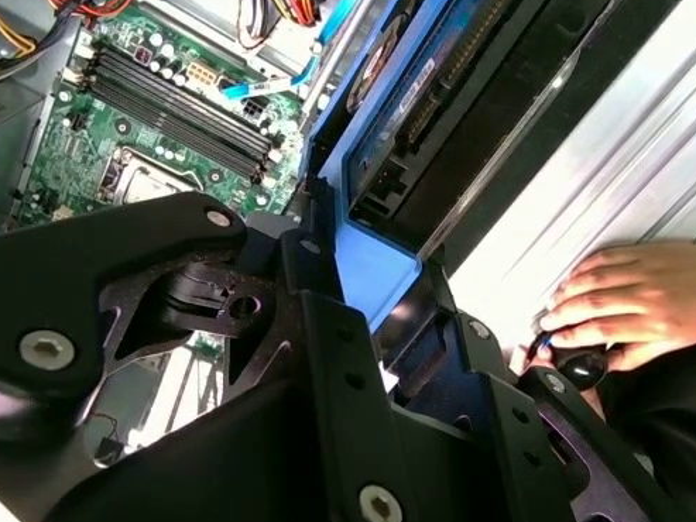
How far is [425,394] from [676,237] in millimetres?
441

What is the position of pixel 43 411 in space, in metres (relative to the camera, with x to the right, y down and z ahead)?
(-0.034, 0.017, 0.061)

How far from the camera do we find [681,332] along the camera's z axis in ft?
1.445

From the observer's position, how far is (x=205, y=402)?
18.43 inches

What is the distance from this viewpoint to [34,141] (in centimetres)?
41.8

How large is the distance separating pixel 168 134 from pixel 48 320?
0.364m

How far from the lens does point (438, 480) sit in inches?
3.19

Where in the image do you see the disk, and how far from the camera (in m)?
[445,90], 0.136 m

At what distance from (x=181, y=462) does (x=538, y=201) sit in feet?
1.434

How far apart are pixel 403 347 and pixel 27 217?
415 mm

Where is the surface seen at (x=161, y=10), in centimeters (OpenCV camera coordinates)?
(-12.6, -16.9, 37.3)

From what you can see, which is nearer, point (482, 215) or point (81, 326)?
point (81, 326)

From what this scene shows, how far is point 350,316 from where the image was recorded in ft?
0.310

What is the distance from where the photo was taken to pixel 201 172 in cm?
42.7

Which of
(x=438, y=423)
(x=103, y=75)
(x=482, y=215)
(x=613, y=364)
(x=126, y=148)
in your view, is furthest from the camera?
(x=613, y=364)

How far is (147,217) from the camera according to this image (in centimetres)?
9.5

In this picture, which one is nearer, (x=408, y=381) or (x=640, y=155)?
(x=408, y=381)

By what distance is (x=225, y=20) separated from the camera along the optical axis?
1.242 ft
